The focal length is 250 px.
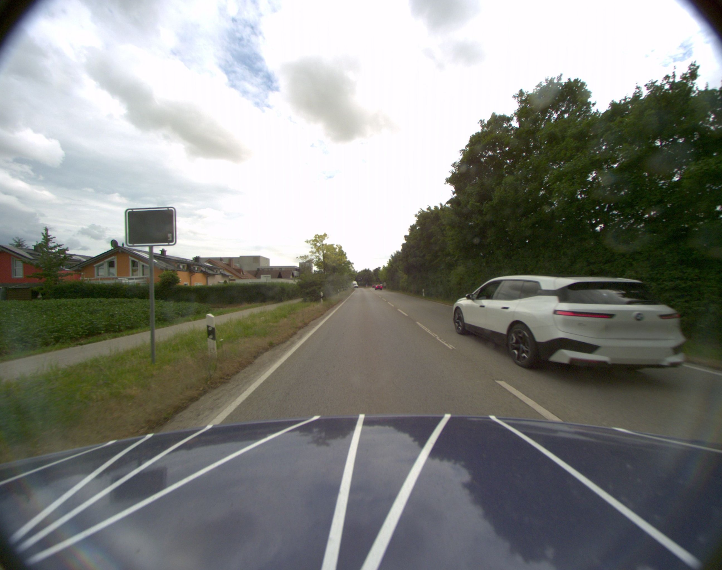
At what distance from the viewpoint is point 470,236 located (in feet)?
44.2

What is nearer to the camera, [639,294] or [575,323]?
[639,294]

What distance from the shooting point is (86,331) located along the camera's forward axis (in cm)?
923

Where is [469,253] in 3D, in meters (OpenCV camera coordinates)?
(6.83, -2.18, 16.21)

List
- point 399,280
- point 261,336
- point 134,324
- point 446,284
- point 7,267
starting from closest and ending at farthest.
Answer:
point 261,336, point 134,324, point 446,284, point 7,267, point 399,280

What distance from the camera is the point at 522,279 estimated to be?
38.7 ft

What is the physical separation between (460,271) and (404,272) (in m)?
25.3

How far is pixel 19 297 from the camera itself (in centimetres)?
2346

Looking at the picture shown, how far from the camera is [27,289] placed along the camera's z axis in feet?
76.9

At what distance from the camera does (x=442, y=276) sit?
23.0 metres

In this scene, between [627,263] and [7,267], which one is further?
[7,267]

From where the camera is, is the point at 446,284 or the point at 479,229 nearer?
the point at 479,229

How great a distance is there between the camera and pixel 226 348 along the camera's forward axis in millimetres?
6344

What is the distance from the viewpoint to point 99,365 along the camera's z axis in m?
5.61

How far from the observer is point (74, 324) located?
32.4ft

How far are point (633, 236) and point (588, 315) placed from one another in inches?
260

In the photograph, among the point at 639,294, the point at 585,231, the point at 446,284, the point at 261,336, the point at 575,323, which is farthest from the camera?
the point at 446,284

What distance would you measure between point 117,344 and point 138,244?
653cm

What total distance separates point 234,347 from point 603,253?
36.6ft

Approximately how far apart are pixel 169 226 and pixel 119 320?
9.41m

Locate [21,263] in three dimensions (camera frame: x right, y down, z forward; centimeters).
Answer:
(-3792, -265, 2816)

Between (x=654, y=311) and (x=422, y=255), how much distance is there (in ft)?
76.8

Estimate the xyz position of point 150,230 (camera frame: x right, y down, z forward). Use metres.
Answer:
(-3.70, -0.99, 4.43)
